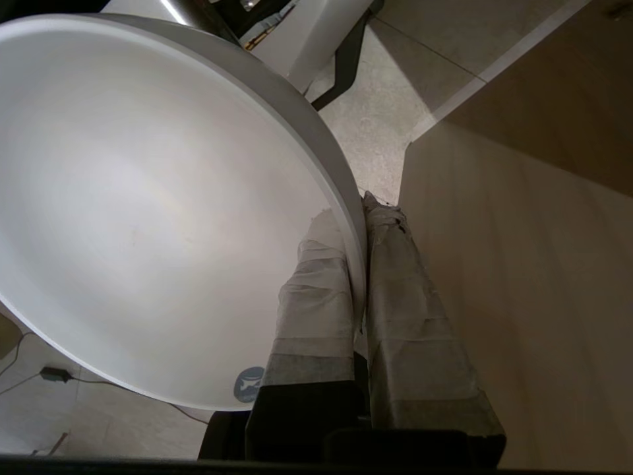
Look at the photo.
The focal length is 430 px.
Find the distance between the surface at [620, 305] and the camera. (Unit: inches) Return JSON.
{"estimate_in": 10.5}
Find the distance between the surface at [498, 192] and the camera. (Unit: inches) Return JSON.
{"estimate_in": 19.2}
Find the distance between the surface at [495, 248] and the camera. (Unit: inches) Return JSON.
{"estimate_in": 16.4}
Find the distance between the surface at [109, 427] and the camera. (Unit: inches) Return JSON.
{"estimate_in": 67.7}
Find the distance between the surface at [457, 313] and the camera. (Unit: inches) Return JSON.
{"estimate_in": 15.5}
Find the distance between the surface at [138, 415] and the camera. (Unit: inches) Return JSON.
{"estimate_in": 64.9}
